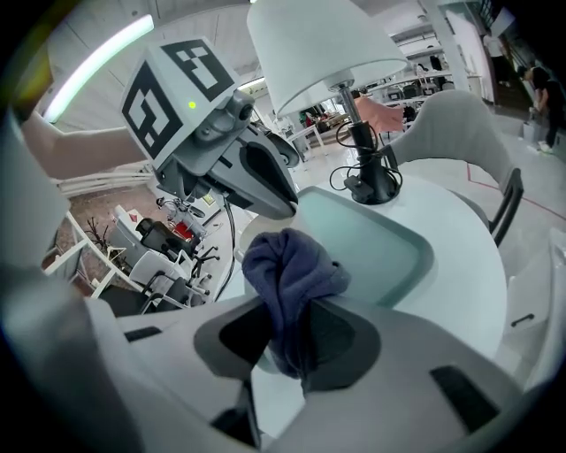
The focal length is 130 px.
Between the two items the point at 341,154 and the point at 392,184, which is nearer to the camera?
the point at 392,184

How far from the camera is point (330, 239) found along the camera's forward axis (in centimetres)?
21.0

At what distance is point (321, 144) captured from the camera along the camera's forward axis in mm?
2711

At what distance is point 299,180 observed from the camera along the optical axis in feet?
8.034

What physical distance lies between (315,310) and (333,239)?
0.470ft

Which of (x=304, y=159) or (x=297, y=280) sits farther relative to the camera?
(x=304, y=159)

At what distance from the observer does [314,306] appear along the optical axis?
81 millimetres

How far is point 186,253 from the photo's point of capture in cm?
146.7

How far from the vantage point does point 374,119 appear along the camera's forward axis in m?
1.401

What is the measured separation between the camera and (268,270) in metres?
0.098

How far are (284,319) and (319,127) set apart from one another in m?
4.883

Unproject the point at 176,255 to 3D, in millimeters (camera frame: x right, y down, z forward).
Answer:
(-1319, 370, 1324)

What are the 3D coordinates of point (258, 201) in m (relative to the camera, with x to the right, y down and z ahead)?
(-0.026, -0.022, 0.124)

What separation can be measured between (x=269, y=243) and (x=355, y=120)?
22.8 centimetres

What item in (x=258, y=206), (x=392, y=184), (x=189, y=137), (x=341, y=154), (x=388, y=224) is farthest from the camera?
(x=341, y=154)

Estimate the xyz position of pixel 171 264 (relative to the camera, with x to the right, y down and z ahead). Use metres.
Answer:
(-1.140, 0.402, 1.056)

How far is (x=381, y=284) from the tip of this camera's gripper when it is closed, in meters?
0.113

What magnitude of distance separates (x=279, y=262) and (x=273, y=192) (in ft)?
0.236

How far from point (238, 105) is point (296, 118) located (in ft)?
15.526

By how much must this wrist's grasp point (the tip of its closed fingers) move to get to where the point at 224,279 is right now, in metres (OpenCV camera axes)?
(-0.137, 0.074, 0.175)

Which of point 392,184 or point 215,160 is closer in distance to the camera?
point 215,160

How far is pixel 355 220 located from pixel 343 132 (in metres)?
3.977

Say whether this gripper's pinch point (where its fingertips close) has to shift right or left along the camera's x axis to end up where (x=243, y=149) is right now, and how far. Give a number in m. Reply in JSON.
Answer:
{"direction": "left", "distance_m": 0.034}

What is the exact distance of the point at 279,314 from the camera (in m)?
0.081

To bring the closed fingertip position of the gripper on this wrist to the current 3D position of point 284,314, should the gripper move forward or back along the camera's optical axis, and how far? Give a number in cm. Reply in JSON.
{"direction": "back", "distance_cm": 2.4}

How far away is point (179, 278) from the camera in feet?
3.426

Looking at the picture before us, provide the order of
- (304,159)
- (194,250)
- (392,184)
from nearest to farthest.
1. (392,184)
2. (194,250)
3. (304,159)
